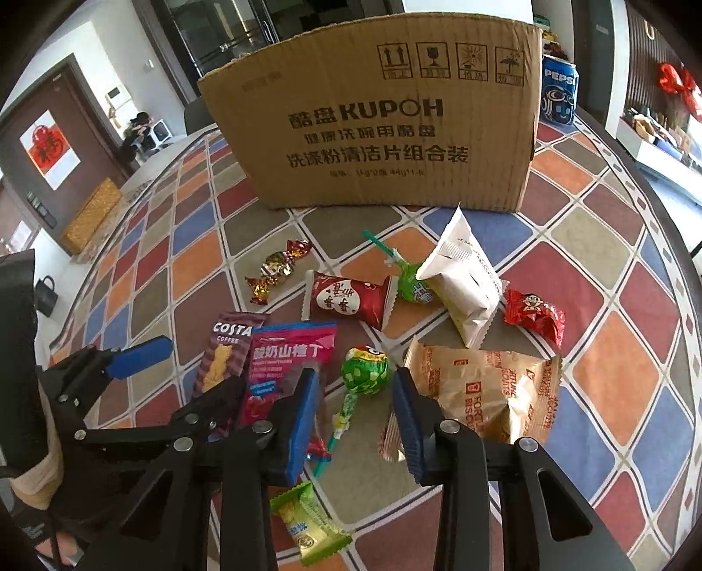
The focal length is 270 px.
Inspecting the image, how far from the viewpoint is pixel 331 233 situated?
0.21 m

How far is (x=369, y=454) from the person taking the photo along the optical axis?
125mm

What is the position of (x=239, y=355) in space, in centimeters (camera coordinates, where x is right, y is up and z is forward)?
(-7.6, -3.5, 16.4)

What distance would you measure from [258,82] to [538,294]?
0.23 meters

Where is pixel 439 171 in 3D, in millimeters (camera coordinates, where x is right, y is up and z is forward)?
(60, 92, 168)

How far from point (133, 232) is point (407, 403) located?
1.749ft

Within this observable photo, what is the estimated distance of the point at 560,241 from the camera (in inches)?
6.29

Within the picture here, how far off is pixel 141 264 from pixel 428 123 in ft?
1.23

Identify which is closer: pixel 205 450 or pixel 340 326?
pixel 205 450

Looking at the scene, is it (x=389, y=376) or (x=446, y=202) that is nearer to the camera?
(x=389, y=376)

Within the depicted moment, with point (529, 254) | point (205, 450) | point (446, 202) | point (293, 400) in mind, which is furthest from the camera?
point (446, 202)

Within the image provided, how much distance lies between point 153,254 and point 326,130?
0.29 metres

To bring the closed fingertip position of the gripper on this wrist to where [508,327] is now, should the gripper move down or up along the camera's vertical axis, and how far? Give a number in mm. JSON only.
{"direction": "up", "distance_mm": 22}

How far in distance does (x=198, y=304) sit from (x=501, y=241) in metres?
0.25

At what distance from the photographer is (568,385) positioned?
0.11 meters

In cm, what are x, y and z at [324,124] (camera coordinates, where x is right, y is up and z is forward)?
(-2.1, 12.1, 15.5)

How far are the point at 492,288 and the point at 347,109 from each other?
5.52 inches

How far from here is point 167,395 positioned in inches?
6.71

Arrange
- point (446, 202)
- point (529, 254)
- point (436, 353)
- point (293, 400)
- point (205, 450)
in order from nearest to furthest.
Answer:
1. point (205, 450)
2. point (293, 400)
3. point (436, 353)
4. point (529, 254)
5. point (446, 202)

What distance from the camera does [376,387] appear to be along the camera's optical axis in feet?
0.42

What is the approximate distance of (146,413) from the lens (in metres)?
0.17

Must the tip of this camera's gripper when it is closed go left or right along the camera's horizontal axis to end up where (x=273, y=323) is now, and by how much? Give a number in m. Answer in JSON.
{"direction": "left", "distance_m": 0.057}

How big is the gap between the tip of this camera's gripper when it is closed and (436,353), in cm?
4.2

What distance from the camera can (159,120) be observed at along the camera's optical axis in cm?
130.1

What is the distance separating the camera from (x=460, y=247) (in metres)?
0.12

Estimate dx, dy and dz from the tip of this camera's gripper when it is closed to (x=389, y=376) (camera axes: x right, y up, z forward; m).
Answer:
(0.018, -0.004, 0.015)
